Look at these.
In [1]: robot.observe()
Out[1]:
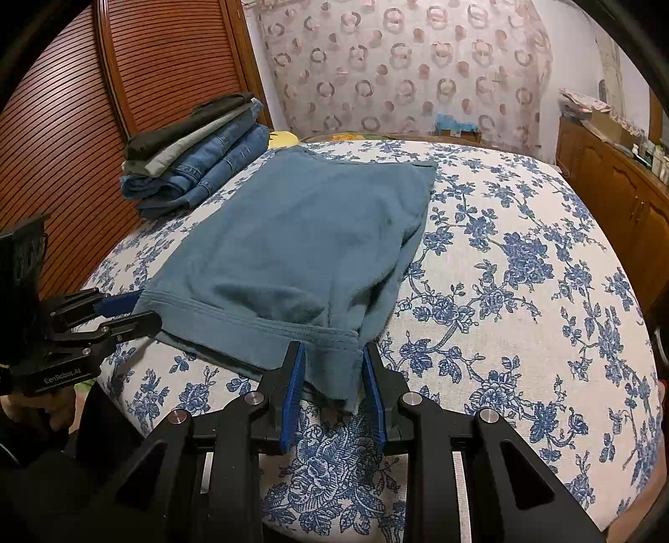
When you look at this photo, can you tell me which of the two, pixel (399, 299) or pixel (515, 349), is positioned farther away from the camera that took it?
pixel (399, 299)
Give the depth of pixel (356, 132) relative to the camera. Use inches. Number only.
73.2
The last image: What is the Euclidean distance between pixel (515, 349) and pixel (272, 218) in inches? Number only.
8.7
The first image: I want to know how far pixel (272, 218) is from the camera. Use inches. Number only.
9.3
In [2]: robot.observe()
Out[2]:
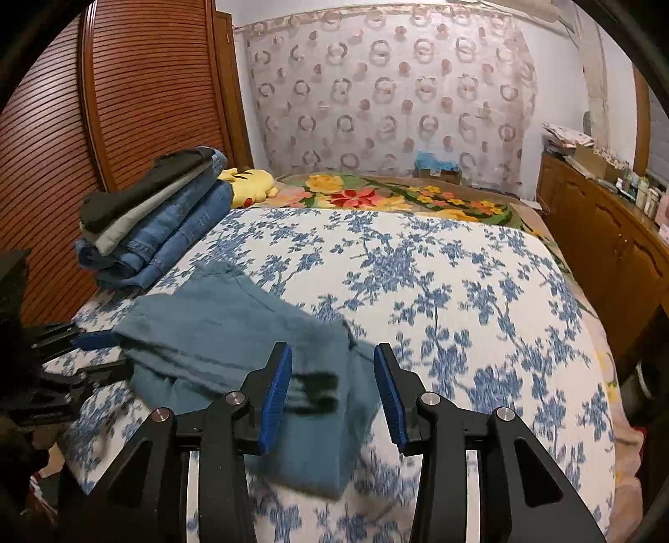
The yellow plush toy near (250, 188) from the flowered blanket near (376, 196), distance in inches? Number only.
22.3
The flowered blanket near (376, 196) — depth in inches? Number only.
44.9
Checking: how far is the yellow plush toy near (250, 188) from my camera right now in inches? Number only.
41.7
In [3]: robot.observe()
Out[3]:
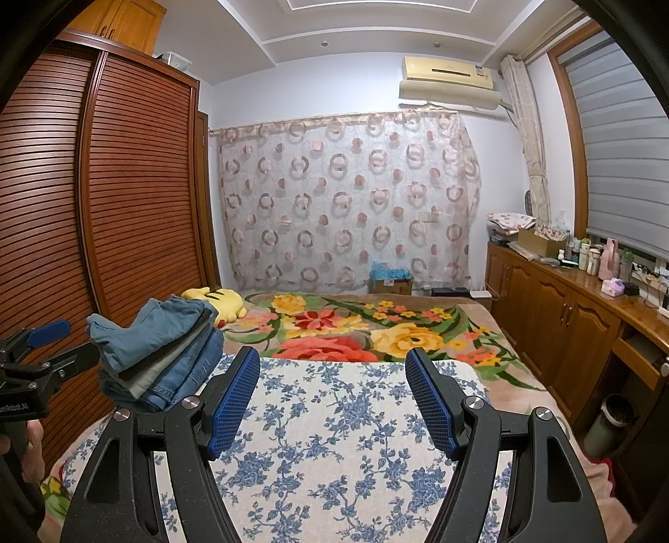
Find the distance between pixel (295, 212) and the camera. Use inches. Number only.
81.7
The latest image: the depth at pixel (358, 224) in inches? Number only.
80.5
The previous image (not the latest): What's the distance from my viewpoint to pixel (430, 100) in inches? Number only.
55.2
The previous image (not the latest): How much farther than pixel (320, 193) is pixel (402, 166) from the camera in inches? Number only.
23.2
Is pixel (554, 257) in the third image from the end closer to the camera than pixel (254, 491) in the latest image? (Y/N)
Y
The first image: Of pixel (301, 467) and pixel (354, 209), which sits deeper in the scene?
pixel (354, 209)
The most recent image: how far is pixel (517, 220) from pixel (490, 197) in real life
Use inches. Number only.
13.1
